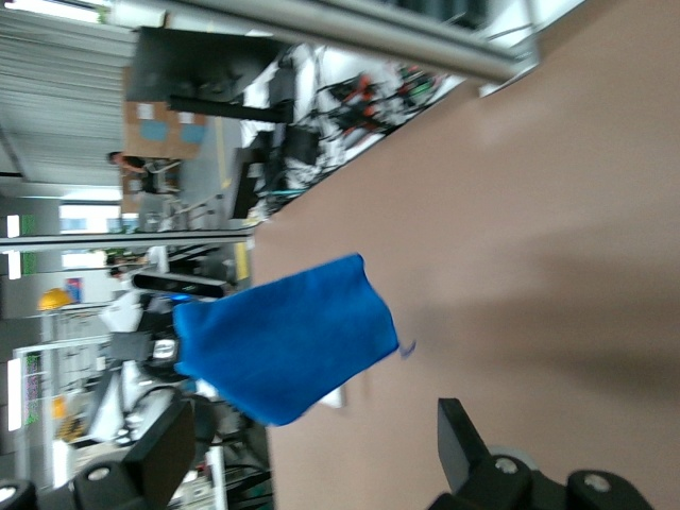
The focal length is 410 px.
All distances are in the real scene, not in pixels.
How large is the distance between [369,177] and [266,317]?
1.734ft

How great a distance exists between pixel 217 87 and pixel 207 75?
0.06m

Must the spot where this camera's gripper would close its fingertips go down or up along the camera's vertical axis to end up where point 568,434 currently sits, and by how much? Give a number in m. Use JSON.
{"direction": "down", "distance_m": 0.159}

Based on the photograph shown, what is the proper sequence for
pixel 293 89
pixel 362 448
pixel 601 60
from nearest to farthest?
pixel 601 60 → pixel 362 448 → pixel 293 89

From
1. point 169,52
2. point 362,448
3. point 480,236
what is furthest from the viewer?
point 169,52

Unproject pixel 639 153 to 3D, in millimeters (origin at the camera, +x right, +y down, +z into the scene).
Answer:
(309, -108, 424)

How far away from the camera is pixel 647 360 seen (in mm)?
425

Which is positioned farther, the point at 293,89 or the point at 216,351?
the point at 293,89

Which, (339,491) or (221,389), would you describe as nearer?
(221,389)

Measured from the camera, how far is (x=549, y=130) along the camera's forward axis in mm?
510

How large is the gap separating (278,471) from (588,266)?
134.7cm

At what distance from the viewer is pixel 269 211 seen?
136.1 centimetres

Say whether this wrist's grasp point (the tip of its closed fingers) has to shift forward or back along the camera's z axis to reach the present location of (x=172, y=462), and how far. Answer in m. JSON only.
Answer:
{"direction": "back", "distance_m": 0.035}

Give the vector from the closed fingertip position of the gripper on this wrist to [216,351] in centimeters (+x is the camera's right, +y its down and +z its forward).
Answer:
(-10.7, 2.8, 21.7)

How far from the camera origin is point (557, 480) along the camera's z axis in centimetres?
51.8

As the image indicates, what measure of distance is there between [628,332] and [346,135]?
0.68 m

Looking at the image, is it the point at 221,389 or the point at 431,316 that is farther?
the point at 431,316

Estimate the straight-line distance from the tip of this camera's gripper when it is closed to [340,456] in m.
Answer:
0.98

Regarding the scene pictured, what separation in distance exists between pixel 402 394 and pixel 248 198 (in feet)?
2.89

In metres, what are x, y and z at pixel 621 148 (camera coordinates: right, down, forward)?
(0.300, -0.117, 0.440)

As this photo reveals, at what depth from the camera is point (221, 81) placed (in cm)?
119.1

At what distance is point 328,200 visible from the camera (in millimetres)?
1041

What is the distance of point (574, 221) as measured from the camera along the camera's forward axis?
0.49m

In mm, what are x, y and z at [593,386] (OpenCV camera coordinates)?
(292, 151, 475)

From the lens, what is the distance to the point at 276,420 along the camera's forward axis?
0.39 meters

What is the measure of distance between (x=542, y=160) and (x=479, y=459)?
0.50 m

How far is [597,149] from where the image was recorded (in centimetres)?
46.1
